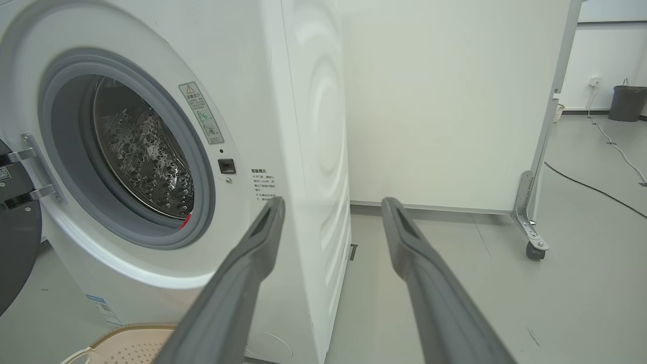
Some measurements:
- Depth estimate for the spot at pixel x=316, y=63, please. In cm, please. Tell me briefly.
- About 40.0 cm.
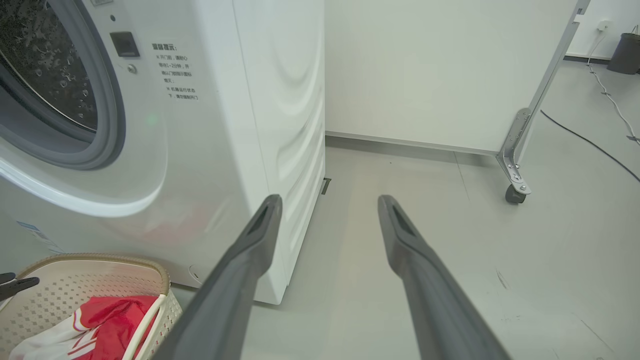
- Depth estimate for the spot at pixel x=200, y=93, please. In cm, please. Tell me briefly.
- About 21.5 cm.
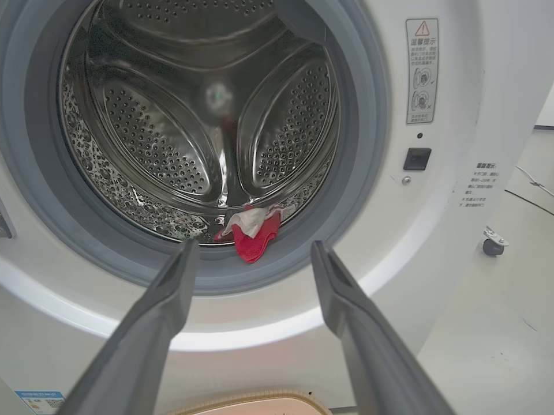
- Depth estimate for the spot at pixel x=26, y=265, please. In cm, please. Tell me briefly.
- About 26.5 cm.
